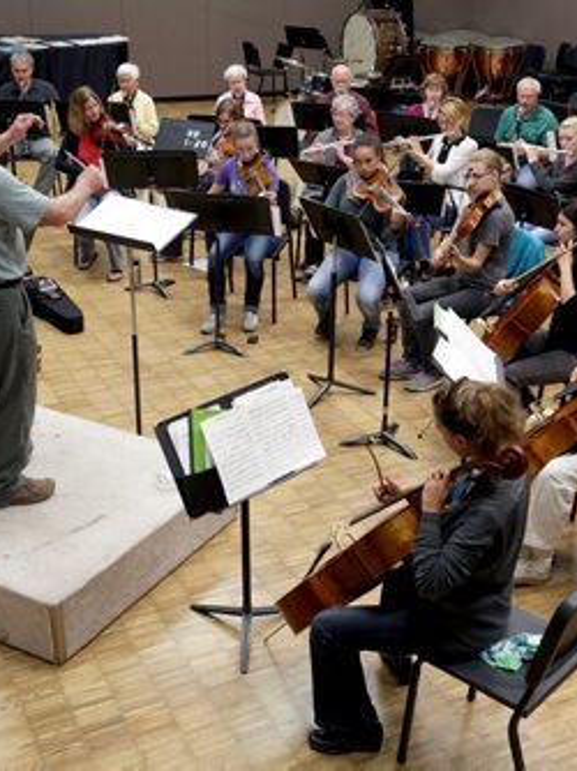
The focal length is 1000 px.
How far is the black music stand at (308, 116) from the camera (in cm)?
900.0
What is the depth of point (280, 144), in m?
7.984
